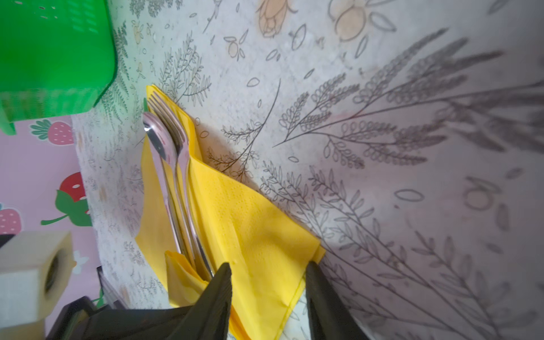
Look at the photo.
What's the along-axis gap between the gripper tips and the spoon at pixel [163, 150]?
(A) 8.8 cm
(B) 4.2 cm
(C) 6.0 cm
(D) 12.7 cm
A
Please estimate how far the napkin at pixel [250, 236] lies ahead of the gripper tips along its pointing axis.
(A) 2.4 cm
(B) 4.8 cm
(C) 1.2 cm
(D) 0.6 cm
A
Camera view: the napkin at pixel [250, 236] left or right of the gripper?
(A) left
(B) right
A
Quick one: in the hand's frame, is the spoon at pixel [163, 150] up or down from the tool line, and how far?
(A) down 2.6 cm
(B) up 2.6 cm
B
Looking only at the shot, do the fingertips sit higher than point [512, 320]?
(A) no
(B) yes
B
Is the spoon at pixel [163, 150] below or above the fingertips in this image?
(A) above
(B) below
A
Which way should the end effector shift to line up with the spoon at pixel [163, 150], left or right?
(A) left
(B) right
A
